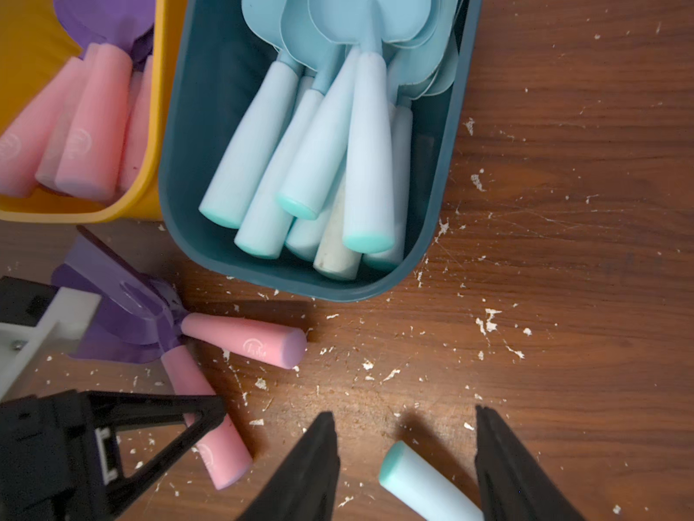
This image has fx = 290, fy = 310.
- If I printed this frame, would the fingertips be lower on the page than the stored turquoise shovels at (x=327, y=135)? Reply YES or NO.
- YES.
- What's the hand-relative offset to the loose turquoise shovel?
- Right 0.020 m, then down 0.115 m, then forward 0.046 m.
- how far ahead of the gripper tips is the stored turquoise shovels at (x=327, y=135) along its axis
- 0.129 m.
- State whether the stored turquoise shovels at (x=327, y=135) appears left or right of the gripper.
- Left.
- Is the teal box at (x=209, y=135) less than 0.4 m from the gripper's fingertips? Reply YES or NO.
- YES.
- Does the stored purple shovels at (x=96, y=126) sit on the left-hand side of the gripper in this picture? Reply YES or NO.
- YES.
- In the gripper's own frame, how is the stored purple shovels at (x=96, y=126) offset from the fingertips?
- Left 0.220 m, then up 0.075 m, then forward 0.169 m.
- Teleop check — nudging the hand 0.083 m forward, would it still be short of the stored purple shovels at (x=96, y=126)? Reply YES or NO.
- YES.
